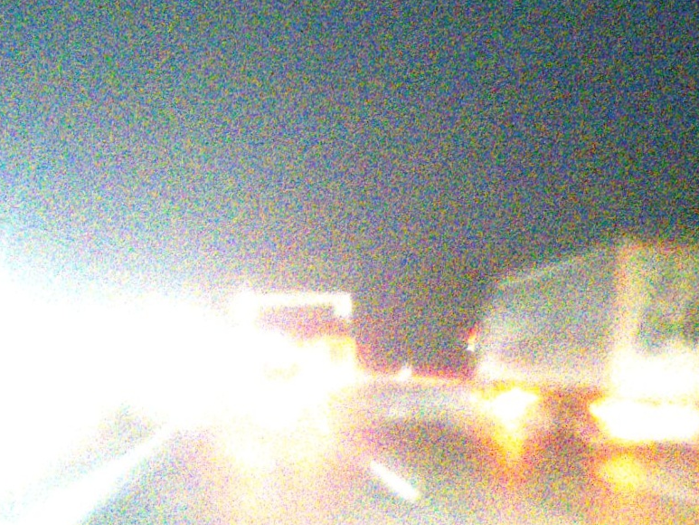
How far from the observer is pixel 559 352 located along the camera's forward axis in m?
26.9

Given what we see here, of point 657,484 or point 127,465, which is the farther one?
point 657,484

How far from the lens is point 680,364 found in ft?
88.1

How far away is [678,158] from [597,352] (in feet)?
11.9

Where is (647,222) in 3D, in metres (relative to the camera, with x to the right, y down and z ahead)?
(5.39, -0.67, 26.86)

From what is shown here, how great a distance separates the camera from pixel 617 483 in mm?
26695

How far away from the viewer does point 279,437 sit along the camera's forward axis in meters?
30.7

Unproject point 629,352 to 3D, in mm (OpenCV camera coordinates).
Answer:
(5091, 1570, 26755)

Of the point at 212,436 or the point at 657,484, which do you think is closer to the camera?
the point at 657,484

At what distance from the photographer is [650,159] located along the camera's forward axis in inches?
1058

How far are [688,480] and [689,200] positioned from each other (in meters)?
4.85

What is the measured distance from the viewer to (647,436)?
1057 inches

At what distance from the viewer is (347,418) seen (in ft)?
101

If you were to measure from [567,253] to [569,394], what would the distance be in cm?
244

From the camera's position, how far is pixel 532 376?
35802 mm

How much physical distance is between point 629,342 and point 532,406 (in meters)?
10.8

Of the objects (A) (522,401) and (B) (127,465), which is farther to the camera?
(A) (522,401)

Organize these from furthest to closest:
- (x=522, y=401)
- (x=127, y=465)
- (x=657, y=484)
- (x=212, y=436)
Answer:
(x=522, y=401) > (x=212, y=436) > (x=657, y=484) > (x=127, y=465)

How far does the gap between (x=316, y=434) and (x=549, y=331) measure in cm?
623

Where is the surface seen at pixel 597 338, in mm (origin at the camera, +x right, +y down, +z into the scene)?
(4526, 1317, 26904)

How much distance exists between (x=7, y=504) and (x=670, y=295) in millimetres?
14764

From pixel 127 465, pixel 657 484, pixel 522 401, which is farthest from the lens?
pixel 522 401

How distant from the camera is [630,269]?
2681 centimetres
